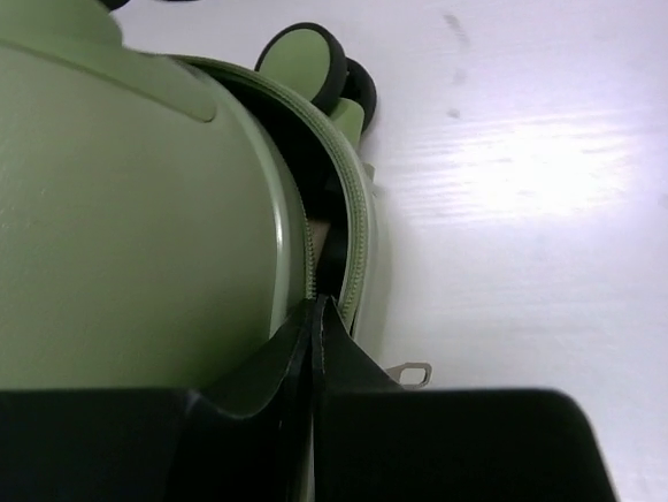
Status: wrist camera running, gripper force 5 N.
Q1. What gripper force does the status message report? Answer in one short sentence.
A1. The reported gripper force is 5 N.

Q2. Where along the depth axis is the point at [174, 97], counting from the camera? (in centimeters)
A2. 11.7 centimeters

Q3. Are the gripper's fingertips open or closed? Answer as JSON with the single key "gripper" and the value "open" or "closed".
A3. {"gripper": "closed"}

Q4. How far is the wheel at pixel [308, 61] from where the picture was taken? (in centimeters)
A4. 23.5 centimeters

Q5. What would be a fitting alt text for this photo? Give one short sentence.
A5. A black gripper reaches down to the partly open zip of a green suitcase on a pale, shiny surface.

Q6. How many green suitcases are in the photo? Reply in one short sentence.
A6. There is one green suitcase.

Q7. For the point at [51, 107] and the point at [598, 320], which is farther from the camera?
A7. The point at [598, 320]

